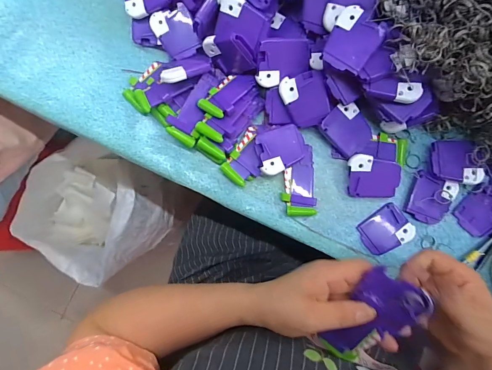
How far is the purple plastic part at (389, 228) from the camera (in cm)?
39.8
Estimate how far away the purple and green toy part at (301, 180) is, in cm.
40.3
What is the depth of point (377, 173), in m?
0.38
